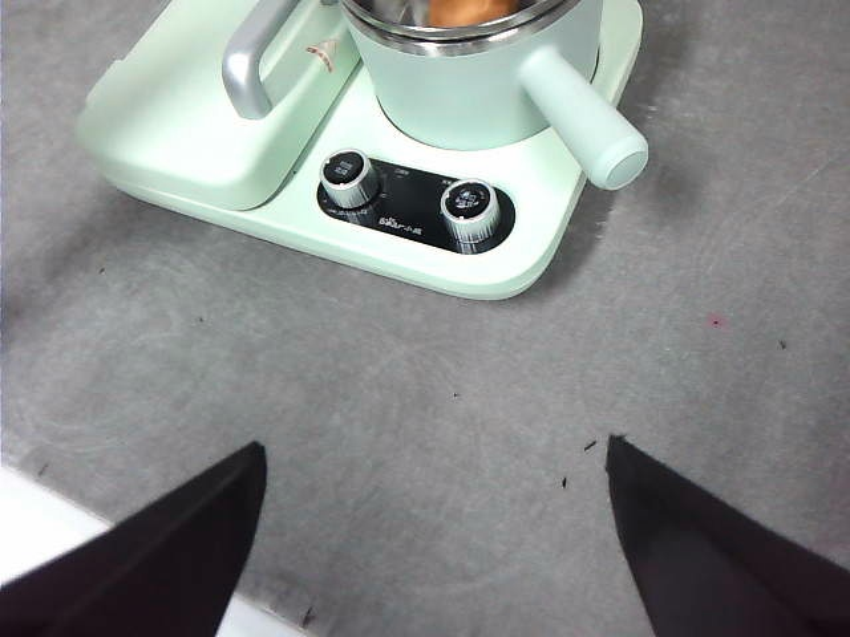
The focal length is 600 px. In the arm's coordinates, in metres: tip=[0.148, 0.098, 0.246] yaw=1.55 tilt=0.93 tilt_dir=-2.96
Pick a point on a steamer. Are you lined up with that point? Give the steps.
Steamer: pixel (465, 80)
Going straight down, the gripper lands at: (549, 587)
Offset right in the image ≈ -0.012 m
Offset up in the image ≈ 0.246 m
Image right, in the arm's axes = (cos(yaw), sin(yaw)) = (cos(1.55), sin(1.55)) = (0.021, 1.000)
Image up, in the arm's axes = (-sin(yaw), cos(yaw)) = (-1.000, 0.021)
Move = offset right × image right + offset up × image up = -0.012 × (0.021, 1.000) + 0.246 × (-1.000, 0.021) = (-0.246, -0.007) m
New position = tip + move = (0.148, 0.098) + (-0.246, -0.007) = (-0.098, 0.091) m
Distance to move = √((-0.246)² + (-0.007)²) = 0.246 m
Lined up (within 0.02 m)? 0.246 ≥ 0.02, so no
